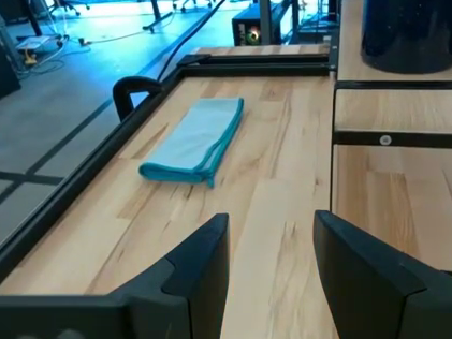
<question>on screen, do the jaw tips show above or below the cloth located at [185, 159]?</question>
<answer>Below.</answer>
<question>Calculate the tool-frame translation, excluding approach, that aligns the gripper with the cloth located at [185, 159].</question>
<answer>0.081 m left; 0.094 m down.</answer>
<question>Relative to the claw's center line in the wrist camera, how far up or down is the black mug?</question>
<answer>0.085 m up.</answer>
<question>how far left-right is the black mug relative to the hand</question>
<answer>0.134 m right.</answer>
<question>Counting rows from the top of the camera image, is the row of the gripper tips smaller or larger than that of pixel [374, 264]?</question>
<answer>Smaller.</answer>
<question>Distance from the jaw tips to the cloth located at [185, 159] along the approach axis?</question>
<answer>0.344 m.</answer>
